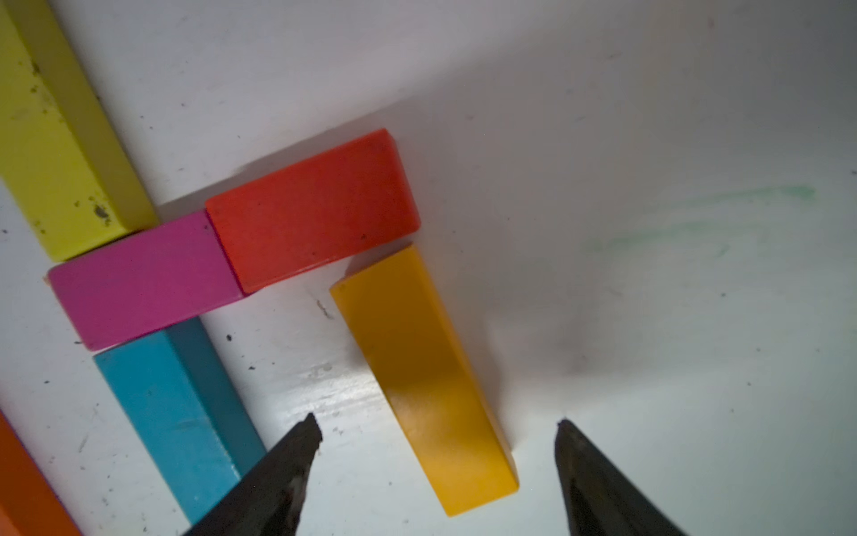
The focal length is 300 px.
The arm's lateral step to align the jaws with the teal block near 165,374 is 0.089 m left.
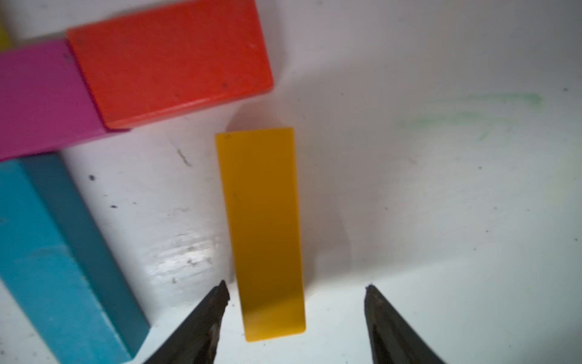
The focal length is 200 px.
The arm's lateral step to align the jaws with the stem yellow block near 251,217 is 0.015 m left.
